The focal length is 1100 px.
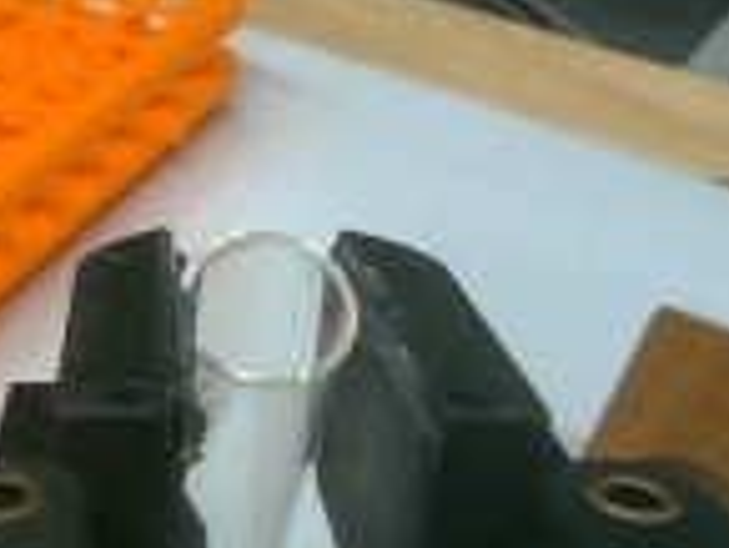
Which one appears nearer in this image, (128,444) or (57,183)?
(128,444)

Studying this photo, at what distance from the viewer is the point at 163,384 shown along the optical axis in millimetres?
80

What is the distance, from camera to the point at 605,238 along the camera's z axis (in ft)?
1.202

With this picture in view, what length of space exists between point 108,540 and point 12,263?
0.243 meters

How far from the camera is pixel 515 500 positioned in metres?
0.079

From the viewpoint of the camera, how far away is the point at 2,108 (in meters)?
0.316

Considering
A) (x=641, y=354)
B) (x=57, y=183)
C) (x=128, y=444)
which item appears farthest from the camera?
(x=57, y=183)

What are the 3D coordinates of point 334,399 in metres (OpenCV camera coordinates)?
(-0.003, 0.011, 0.097)

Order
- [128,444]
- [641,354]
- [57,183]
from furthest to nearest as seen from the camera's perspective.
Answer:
[57,183]
[641,354]
[128,444]

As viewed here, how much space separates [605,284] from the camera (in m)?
0.350

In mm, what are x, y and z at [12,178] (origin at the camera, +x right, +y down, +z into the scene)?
(-98, -27, 294)

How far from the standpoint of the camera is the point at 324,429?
0.333ft

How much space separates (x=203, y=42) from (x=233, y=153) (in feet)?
0.142

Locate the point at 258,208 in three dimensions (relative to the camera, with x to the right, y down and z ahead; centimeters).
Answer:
(-3.6, -2.2, 36.3)

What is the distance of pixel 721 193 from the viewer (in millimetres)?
388

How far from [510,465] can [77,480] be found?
30 mm

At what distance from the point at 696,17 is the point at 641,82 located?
1.362 m

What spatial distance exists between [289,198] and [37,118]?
0.091m

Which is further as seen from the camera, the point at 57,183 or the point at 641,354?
the point at 57,183

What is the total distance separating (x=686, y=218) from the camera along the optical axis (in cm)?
37.6

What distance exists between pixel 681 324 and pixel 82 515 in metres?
0.164

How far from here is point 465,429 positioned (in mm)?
77
